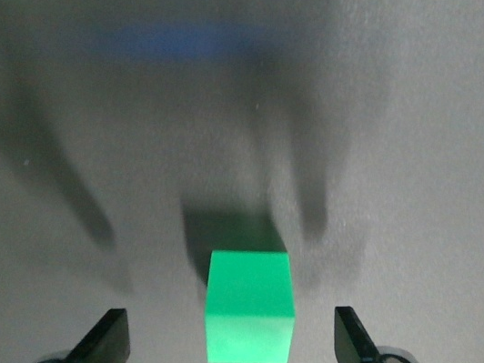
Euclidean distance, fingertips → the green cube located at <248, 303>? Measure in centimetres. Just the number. 3.5
